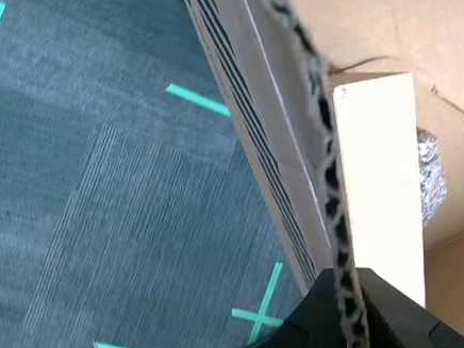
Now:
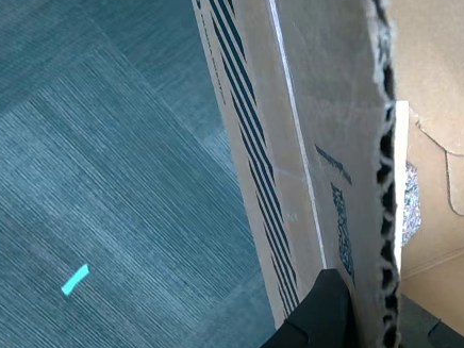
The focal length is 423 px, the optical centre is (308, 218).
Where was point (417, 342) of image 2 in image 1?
on the gripper
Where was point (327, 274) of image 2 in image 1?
on the gripper
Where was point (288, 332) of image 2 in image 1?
on the gripper
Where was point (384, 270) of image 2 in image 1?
on the gripper
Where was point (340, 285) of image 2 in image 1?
on the gripper
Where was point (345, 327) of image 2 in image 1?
on the gripper
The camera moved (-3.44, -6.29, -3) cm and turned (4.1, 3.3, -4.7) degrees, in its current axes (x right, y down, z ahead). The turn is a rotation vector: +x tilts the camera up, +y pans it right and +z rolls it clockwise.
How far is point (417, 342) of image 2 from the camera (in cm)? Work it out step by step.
Match in image 1: it moves with the camera, so can't triangulate
Depth ≈ 6.6 cm
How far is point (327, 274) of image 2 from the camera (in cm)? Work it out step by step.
Match in image 1: it moves with the camera, so can't triangulate
Depth ≈ 9.9 cm
